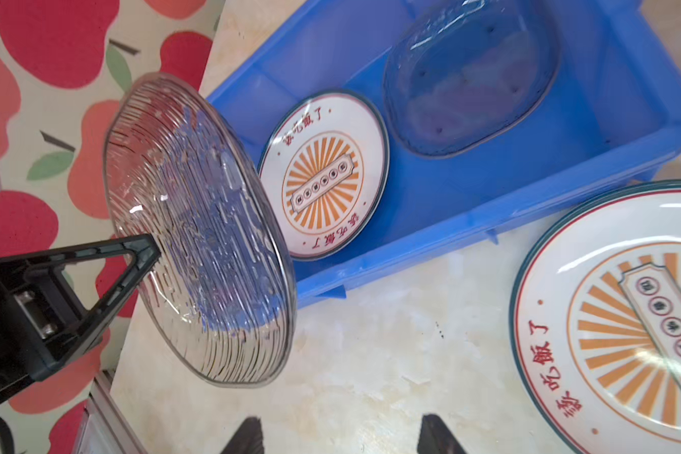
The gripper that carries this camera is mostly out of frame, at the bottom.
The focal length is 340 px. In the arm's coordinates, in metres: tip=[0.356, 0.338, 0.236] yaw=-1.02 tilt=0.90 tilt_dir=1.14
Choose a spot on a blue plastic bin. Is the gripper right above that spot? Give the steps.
Blue plastic bin: at (616, 117)
Spot straight below the gripper: (493, 365)
Offset right in the picture ≈ 0.097 m
Offset up in the picture ≈ 0.146 m
Picture right, in the arm's axes = (cos(yaw), sin(yaw)) = (cos(-1.02), sin(-1.02)) = (0.523, -0.852)
Picture up, in the arm's axes = (-sin(yaw), cos(yaw)) = (0.852, 0.523)
Move = offset right × picture right + offset up × picture up = 0.097 × (0.523, -0.852) + 0.146 × (0.852, 0.523) = (0.175, -0.006) m
Target = tip + move = (0.356, 0.338) + (0.175, -0.006) = (0.531, 0.332) m
Length of the move = √(0.175² + (-0.006)²) = 0.175 m
Lined up (within 0.02 m)? 0.175 ≥ 0.02, so no
